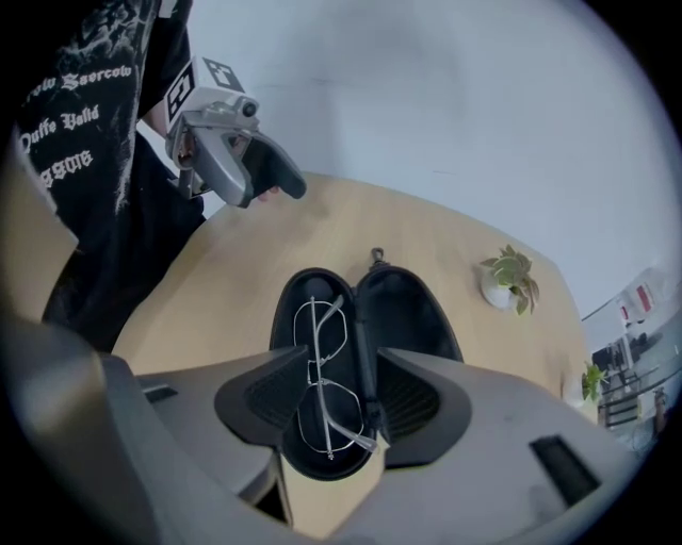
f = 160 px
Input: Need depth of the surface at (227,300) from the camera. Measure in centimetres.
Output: 15.5
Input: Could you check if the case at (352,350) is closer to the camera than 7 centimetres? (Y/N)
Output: N
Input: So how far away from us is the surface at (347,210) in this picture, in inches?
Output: 11.0
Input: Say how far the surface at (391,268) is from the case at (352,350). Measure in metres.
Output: 0.089
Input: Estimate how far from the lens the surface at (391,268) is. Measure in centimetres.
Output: 16.2
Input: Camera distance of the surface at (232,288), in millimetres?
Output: 165
